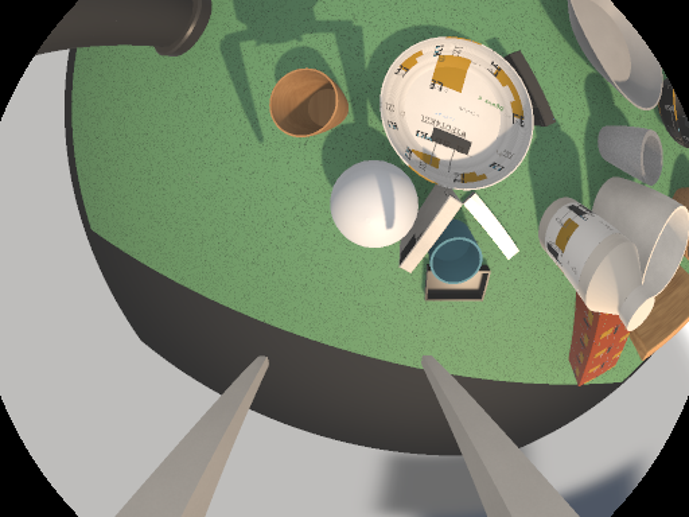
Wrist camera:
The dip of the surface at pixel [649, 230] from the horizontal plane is 89 degrees.
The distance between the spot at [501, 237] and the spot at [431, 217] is 0.092 m.
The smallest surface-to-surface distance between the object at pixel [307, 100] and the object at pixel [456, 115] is 0.024 m.
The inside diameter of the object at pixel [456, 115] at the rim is 0.111 m.
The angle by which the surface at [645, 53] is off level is 55 degrees.
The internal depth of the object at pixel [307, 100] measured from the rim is 0.053 m.
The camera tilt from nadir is 35 degrees.
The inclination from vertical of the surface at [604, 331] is 90 degrees.
